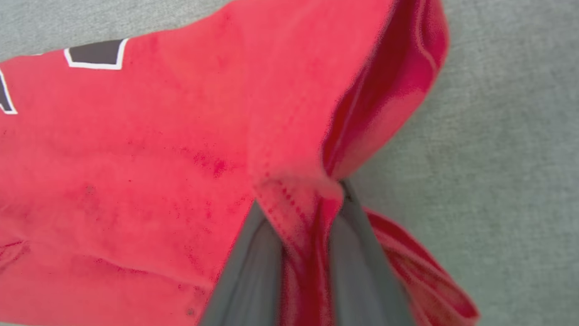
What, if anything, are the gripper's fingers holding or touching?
The gripper's fingers are pinching a fold of red fabric.
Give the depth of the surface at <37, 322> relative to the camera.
19 cm
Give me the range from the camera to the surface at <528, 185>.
10 cm
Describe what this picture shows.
A close-up view shows two dark gripper fingers at the bottom pinching a piece of red fabric with a stitched seam, which lies on a plain grey surface and has dark shapes outlined in white at the upper left.
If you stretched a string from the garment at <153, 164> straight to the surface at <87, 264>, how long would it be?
7 cm
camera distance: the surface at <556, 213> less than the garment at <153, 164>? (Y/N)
Y
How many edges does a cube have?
A cube has twelve edges.
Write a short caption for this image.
Gripper pinching red cloth on a grey surface
